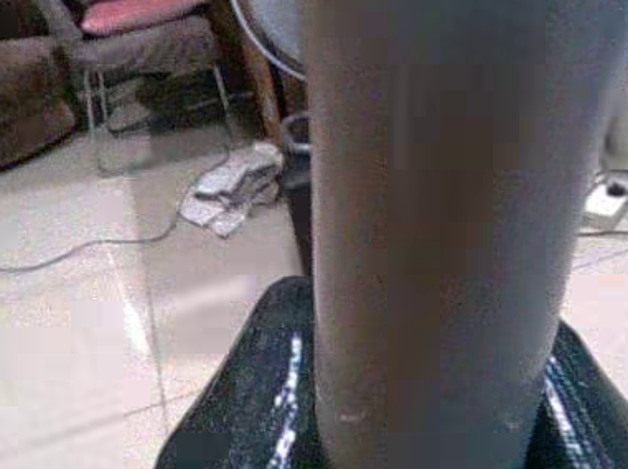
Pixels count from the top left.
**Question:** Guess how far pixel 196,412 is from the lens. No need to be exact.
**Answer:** I'd estimate 0.08 m.

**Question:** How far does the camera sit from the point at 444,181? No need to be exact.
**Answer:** Roughly 0.05 m from the viewpoint.

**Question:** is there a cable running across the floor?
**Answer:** yes, a thin dark cable runs across the tiles on the left.

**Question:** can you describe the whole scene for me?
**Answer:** a big, smooth greyish-brown cylinder-like object fills the middle of the view, with shiny black gripper parts on either side of it. behind it is a glossy light tiled floor with a crumpled whitish cloth and a thin cable. at the upper left there's a metal-legged chair with something pinkish-red on the seat, next to a brown piece of furniture.

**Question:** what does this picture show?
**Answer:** it's a close-up of a tall greyish-brown column-shaped object between black gripper parts, in a room with a light tiled floor and a chair in the background.

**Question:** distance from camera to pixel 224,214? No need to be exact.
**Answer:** 1.59 m, roughly.

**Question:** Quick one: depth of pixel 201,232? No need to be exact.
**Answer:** 1.56 m, roughly.

